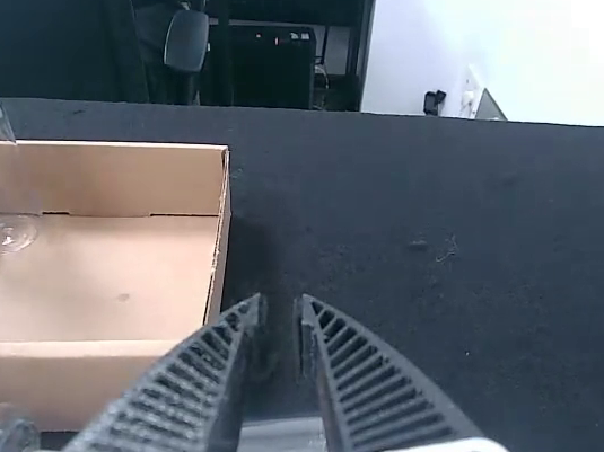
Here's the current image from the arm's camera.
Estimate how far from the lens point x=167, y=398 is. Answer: ~9.5 centimetres
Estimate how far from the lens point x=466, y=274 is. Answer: ~27.8 centimetres
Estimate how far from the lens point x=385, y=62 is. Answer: ~164.1 centimetres
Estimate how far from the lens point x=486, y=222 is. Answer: ~31.0 centimetres
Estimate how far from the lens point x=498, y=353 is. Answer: ~24.0 centimetres
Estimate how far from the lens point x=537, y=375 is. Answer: ~23.1 centimetres
